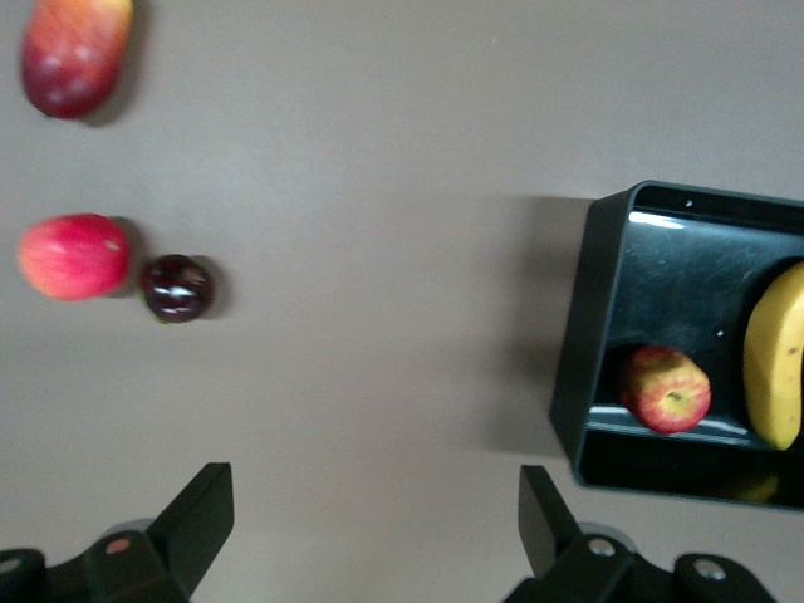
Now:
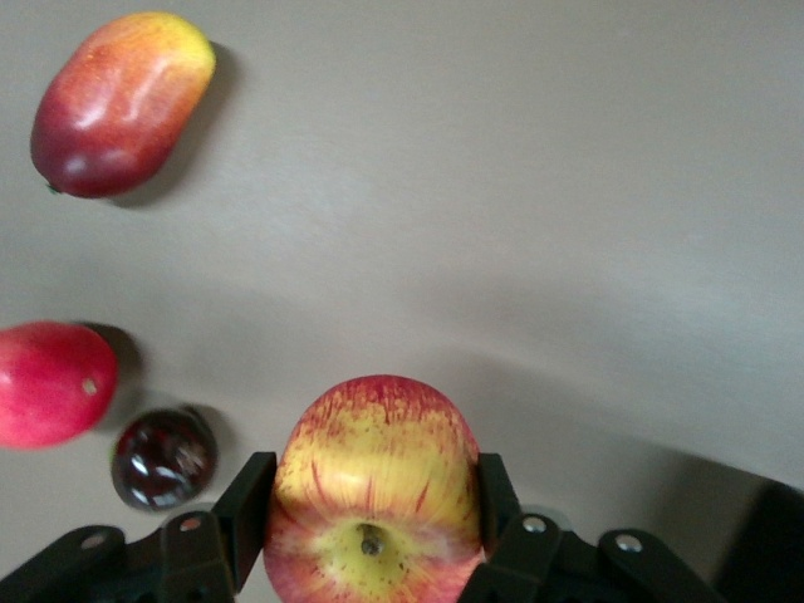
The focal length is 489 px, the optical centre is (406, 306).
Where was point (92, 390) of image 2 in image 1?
[116, 248]
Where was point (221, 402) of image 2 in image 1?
[207, 251]
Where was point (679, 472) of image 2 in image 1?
[533, 214]
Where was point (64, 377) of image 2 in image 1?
[93, 240]
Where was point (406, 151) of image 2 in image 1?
[284, 34]
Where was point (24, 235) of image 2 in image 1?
[32, 167]
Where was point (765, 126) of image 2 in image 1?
out of view
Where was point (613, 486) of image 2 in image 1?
[491, 236]
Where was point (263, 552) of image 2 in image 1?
on the gripper
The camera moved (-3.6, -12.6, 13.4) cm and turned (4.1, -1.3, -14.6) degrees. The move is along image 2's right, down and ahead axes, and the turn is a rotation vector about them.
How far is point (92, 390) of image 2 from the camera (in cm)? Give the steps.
In image 1: (116, 248)
Lens distortion: small
Without the rotation = (116, 248) rotated by (-4.1, 1.3, 14.6) degrees = (153, 215)
Parallax in y = 215 - 390 = -175 px
Pixels from centre = 215 - 306 = -91 px
Depth = (focal length * move down - pixels from centre * move ahead) / parallax = (489 * (-12.6) - (-91) * 13.4) / (-175) = (-6161.4 - (-1219.4)) / (-175) = -4942 / (-175) = 28.2 cm
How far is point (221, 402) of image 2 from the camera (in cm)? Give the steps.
In image 1: (207, 251)
Lens distortion: small
Without the rotation = (207, 251) rotated by (-4.1, 1.3, 14.6) degrees = (237, 240)
Parallax in y = 240 - 402 = -162 px
Pixels from centre = 240 - 306 = -66 px
Depth = (focal length * move down - pixels from centre * move ahead) / parallax = (489 * (-12.6) - (-66) * 13.4) / (-162) = (-6161.4 - (-884.4)) / (-162) = -5277 / (-162) = 32.6 cm
